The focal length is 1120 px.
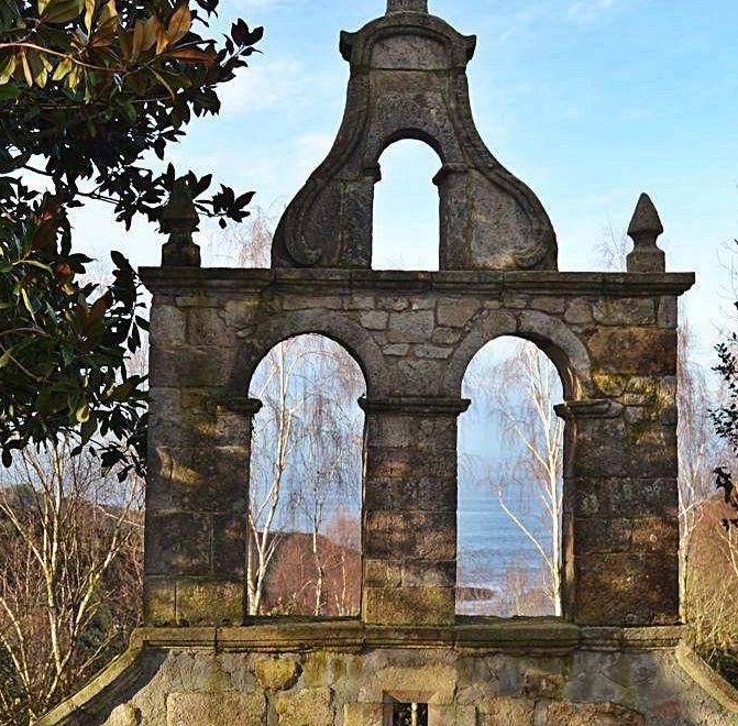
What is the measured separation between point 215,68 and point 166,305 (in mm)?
1717

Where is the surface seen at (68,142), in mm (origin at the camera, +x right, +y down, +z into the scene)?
(-2198, -1614, 8194)

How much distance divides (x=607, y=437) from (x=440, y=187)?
2.08 m

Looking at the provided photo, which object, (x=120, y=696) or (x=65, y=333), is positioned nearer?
(x=65, y=333)

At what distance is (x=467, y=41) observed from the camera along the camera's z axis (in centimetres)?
785

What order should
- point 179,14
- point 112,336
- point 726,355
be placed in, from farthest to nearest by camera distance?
point 726,355
point 112,336
point 179,14

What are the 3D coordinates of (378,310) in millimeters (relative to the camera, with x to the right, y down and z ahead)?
(66, -352, 7567)

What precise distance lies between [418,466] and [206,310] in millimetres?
1772

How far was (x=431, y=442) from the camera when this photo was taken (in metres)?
7.58

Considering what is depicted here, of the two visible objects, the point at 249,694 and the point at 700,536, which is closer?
the point at 249,694

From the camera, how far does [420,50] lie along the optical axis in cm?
783

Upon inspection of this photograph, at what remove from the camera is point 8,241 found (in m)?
5.57

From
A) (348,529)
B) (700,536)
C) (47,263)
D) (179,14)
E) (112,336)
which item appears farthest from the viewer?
(348,529)

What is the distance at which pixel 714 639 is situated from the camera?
16.0 metres

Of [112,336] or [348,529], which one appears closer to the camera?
[112,336]

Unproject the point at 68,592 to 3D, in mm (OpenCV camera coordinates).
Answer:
(-3384, 2585, 12626)

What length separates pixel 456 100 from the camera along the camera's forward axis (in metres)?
7.81

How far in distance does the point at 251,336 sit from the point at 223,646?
206 centimetres

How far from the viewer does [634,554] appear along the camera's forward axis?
25.0ft

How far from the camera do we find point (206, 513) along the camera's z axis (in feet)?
24.5

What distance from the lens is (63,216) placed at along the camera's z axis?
742cm

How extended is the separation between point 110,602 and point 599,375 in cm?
983

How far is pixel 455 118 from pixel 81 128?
271 centimetres
